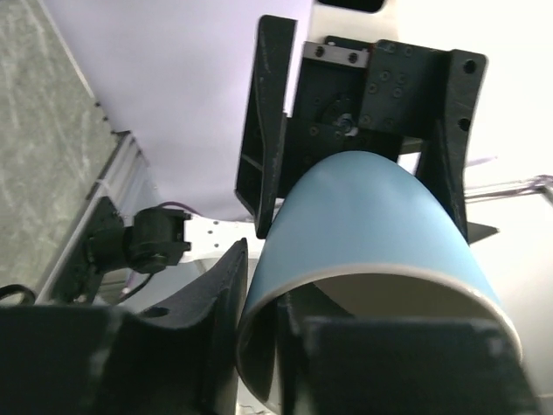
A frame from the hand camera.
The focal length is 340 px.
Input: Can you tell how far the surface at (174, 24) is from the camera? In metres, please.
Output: ~0.579 meters
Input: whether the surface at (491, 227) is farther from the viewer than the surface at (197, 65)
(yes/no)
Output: yes
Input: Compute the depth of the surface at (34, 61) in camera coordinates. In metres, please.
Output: ~0.463 meters
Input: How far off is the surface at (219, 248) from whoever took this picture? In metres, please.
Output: ~0.496 meters
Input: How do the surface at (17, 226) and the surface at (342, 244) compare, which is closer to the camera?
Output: the surface at (342, 244)
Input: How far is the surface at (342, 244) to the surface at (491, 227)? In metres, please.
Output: ~0.771 meters
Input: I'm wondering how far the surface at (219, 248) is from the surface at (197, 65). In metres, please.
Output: ~0.352 meters
